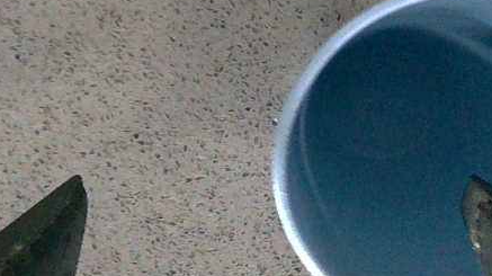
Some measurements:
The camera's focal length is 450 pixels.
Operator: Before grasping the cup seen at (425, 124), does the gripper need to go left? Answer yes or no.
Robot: No
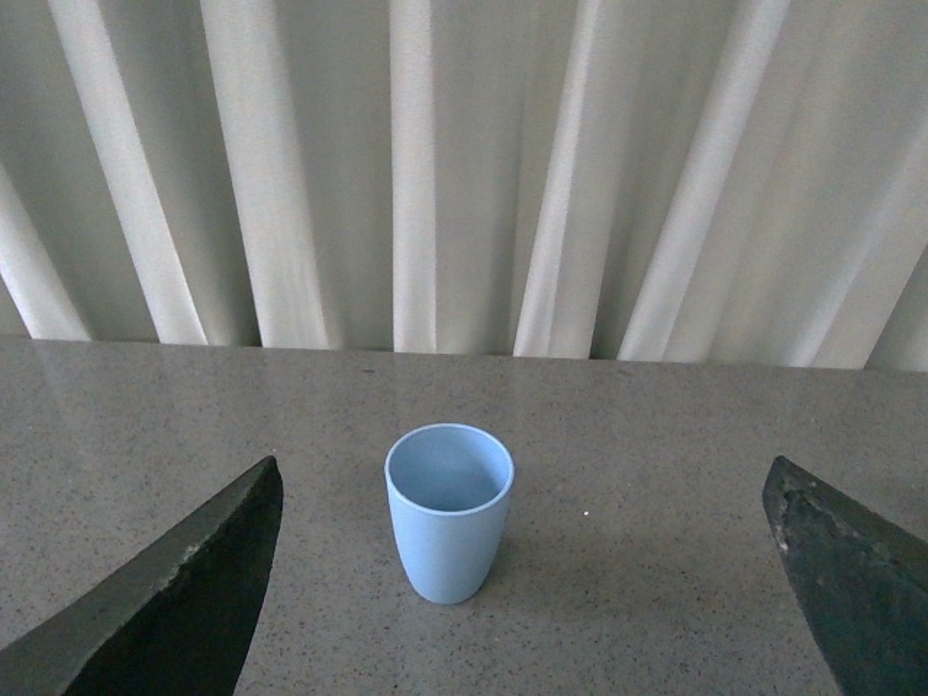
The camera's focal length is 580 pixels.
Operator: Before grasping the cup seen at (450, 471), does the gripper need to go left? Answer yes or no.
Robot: Yes
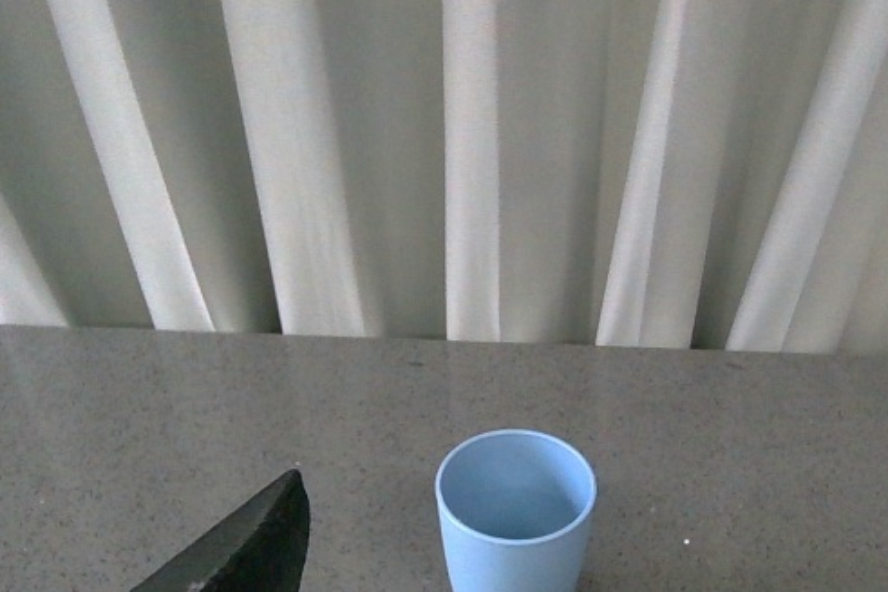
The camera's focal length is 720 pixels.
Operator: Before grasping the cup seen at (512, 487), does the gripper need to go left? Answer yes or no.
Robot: Yes
